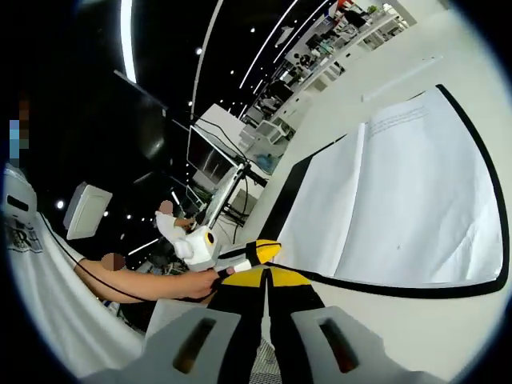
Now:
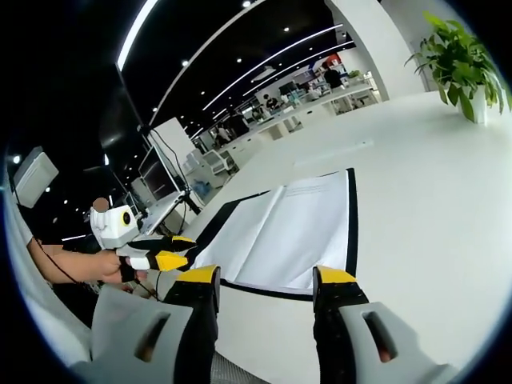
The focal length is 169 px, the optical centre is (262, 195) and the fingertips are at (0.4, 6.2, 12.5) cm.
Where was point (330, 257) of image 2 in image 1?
[483, 215]
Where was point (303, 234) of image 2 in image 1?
[429, 180]
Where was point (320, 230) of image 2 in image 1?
[451, 170]
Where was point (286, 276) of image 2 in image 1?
[426, 261]
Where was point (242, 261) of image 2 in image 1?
[343, 238]
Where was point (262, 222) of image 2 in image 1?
[356, 174]
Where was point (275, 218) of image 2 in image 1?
[374, 164]
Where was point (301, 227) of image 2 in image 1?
[420, 169]
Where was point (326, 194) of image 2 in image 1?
[428, 119]
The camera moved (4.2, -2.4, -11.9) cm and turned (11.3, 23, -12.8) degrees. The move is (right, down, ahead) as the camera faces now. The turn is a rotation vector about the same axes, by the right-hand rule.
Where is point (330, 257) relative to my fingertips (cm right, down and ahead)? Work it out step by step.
Match in image 1: (483, 215)
Lens distortion: too large to triangulate
Estimated depth ≈ 20.9 cm
Right of the camera ≈ 9.3 cm
Down from the camera ≈ 8.6 cm
Offset = (right, down, depth) - fingertips = (9.3, 8.6, 20.9) - (0.4, 6.2, 12.5) = (8.9, 2.4, 8.4) cm
Between the fingers? no
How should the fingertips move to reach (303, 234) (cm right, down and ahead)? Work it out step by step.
Match in image 1: (429, 180)
Lens distortion: too large to triangulate
Estimated depth ≈ 28.1 cm
Right of the camera ≈ 7.0 cm
Down from the camera ≈ 6.8 cm
Offset = (right, down, depth) - fingertips = (7.0, 6.8, 28.1) - (0.4, 6.2, 12.5) = (6.6, 0.6, 15.6) cm
Between the fingers? no
